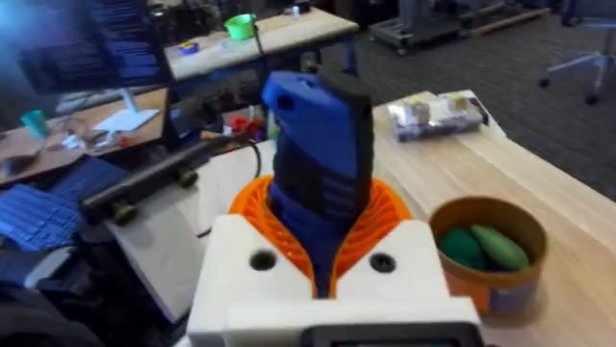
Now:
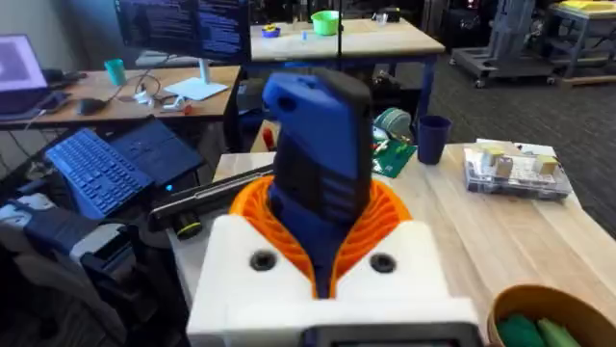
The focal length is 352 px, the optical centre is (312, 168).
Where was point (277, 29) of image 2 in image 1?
[195, 44]
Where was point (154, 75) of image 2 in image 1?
[78, 117]
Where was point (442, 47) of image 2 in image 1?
[356, 25]
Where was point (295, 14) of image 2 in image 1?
[210, 28]
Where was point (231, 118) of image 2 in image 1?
[171, 139]
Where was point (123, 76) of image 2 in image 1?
[46, 126]
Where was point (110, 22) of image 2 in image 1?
[14, 76]
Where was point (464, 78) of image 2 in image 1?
[387, 50]
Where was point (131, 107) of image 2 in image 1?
[62, 154]
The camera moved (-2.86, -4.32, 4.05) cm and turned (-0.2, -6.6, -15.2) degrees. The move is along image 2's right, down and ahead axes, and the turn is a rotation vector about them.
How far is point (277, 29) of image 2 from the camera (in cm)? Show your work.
Match in image 1: (195, 44)
Lens distortion: small
With the camera's turn undone = (195, 44) rotated by (0.2, 6.6, 15.2) degrees = (273, 25)
Parallax in x = 273 - 277 = -4 px, too small to triangulate
Estimated depth ≈ 232.8 cm
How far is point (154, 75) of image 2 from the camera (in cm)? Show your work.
Match in image 1: (78, 117)
Lens distortion: small
With the camera's turn undone = (78, 117) rotated by (0.2, 6.6, 15.2) degrees = (152, 68)
Parallax in y = 68 - 75 = -7 px, too small to triangulate
Estimated depth ≈ 171.7 cm
